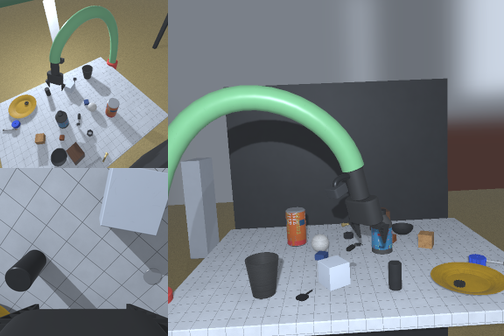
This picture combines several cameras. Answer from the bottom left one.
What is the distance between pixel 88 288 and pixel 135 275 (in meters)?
0.073

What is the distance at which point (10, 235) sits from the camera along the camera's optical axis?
0.246 metres

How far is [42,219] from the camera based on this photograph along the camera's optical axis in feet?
0.772

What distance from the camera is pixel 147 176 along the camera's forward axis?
0.516 feet

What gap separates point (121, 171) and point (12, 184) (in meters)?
0.144

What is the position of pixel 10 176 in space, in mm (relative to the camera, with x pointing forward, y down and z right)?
(220, -97, -94)

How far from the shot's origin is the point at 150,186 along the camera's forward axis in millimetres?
160

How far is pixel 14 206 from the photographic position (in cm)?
23.2

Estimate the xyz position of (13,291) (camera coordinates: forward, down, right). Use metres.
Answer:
(0.276, 0.063, -0.113)

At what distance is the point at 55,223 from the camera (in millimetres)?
236

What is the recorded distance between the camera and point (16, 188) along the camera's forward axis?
22.4 centimetres

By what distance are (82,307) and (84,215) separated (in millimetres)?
147

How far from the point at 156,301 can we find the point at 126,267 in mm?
76

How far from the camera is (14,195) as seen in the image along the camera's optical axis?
0.227m

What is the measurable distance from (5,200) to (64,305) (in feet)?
0.593

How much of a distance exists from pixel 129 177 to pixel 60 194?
0.320 ft

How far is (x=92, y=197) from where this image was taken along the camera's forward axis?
222mm

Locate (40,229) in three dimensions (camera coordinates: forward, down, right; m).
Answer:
(0.240, -0.031, -0.061)
